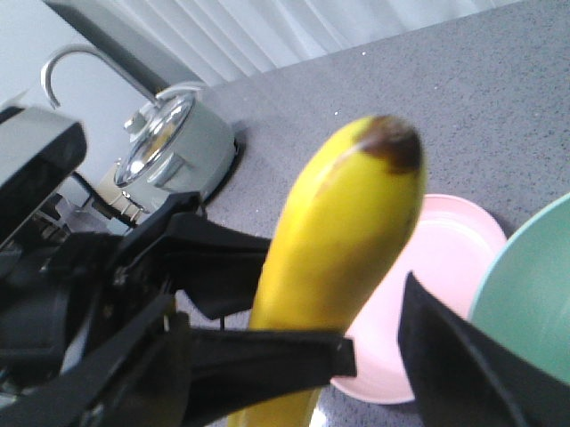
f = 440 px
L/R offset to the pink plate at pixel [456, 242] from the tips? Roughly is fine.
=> The horizontal offset in the image from the tool tip to the pink plate at pixel [456, 242] is 15 centimetres right.
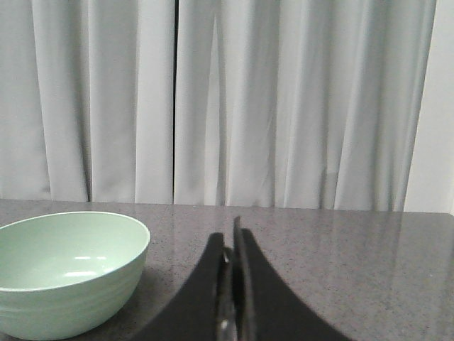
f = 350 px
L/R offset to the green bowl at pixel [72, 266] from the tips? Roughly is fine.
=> The horizontal offset in the image from the tool tip to the green bowl at pixel [72, 266] is 22 centimetres left.
